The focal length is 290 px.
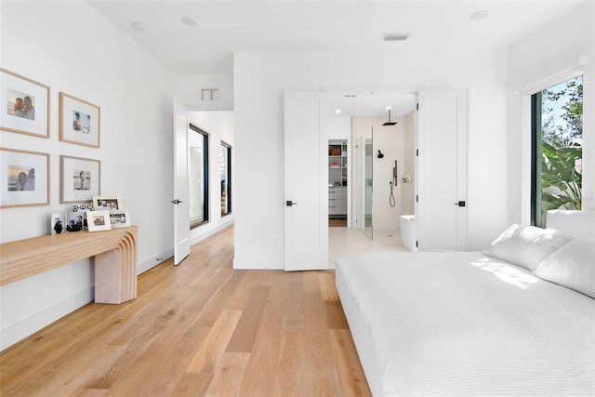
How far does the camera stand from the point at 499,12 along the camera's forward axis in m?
2.99

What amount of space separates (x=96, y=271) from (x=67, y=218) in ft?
1.85

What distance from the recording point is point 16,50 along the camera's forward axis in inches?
82.7

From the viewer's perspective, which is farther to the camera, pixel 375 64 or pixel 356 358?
pixel 375 64

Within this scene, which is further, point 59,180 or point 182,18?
point 182,18

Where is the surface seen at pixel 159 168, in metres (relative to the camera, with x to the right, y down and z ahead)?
(-1.96, -0.42, 4.17)

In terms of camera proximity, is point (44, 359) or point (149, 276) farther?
point (149, 276)

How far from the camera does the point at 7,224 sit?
205cm

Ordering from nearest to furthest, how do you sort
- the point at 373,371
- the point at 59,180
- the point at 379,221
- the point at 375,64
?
the point at 373,371 < the point at 59,180 < the point at 375,64 < the point at 379,221

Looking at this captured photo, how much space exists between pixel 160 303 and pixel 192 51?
308 cm

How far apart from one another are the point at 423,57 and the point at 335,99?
6.55 feet

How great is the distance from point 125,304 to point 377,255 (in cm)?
234

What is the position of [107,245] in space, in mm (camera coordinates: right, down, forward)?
(-1618, 403, 2494)

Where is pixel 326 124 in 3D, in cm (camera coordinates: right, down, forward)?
(38, -97, 382)

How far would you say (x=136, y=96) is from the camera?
11.8 ft

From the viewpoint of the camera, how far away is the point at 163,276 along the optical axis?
3.53 meters

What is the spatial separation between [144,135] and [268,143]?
1.59 metres

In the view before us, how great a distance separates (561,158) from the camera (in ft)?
10.3

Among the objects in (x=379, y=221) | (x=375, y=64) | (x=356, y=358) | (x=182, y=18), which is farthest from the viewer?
(x=379, y=221)

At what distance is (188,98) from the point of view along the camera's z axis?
4.57 meters

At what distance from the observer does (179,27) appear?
3240 millimetres

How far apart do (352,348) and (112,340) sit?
1.67 m

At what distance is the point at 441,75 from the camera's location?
3.82 m
